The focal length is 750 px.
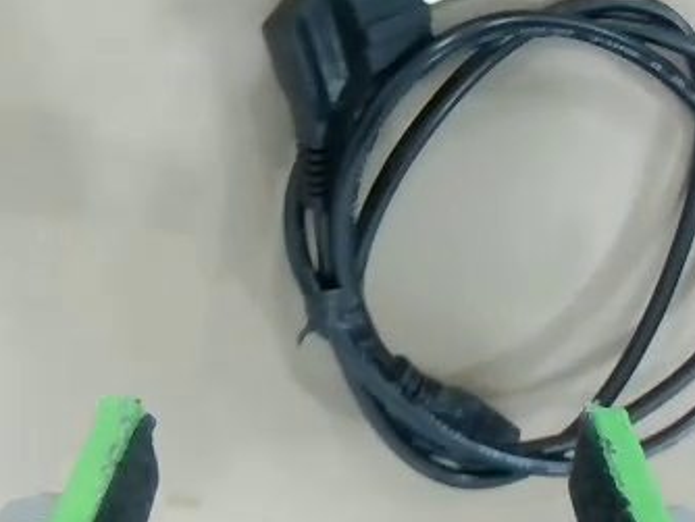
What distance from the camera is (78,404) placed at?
24.0 centimetres

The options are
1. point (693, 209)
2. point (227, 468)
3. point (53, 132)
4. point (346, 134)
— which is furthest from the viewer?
point (227, 468)

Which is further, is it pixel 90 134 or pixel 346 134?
pixel 90 134

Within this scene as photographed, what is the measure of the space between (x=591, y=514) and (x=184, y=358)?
0.503 feet

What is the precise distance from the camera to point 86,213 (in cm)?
21.6

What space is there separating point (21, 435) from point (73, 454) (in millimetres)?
19

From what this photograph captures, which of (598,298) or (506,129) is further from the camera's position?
(598,298)

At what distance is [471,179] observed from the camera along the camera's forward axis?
22.5cm

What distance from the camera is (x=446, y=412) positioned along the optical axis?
232 mm

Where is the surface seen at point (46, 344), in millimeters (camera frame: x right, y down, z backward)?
(-97, 27, -231)

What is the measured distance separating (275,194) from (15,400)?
4.52 inches

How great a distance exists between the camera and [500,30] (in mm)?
182

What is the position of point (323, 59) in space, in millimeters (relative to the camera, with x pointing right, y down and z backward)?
(-6, -48, -176)

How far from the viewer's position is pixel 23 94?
201mm

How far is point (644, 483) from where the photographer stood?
0.343ft

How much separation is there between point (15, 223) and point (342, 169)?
0.341ft

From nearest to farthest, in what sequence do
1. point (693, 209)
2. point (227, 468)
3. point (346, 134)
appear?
point (346, 134) < point (693, 209) < point (227, 468)

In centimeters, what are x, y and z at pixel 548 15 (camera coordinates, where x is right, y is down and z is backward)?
(5.2, -6.4, -18.6)

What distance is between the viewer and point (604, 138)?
225 millimetres

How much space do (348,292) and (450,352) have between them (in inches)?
2.35

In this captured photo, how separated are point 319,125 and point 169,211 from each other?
6.1 centimetres

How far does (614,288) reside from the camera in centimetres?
24.6

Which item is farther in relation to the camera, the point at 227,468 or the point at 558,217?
the point at 227,468
